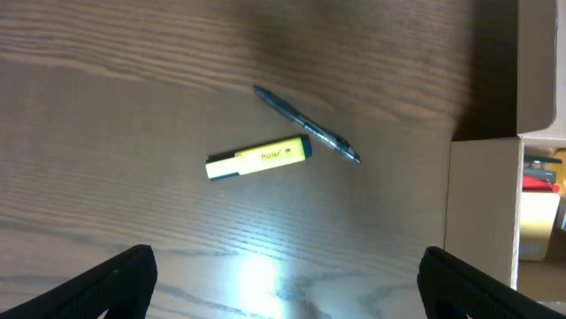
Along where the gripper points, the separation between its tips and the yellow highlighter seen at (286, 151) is 21.6 centimetres.
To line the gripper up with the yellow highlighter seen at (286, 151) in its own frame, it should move 0.1 centimetres right and 5.9 centimetres down.
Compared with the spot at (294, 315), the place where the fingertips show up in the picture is higher.
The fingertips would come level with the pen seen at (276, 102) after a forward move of 24.3 centimetres.
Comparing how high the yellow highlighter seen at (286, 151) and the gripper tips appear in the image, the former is higher.
